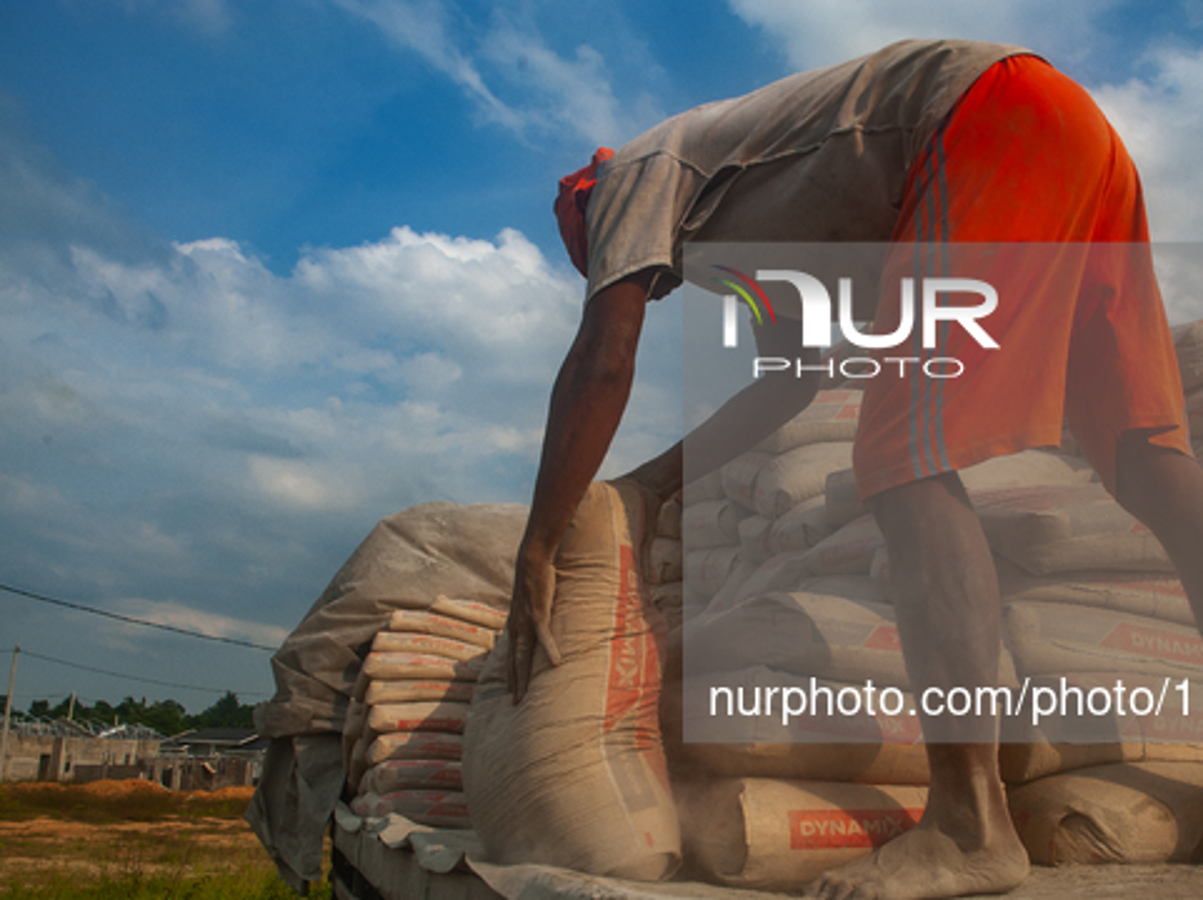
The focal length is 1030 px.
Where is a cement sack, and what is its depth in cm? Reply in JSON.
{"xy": [583, 713], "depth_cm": 154.4}
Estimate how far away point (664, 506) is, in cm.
188.0
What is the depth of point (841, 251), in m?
1.602
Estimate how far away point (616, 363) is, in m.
1.504
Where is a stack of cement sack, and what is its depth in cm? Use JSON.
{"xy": [416, 713], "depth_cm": 258.4}
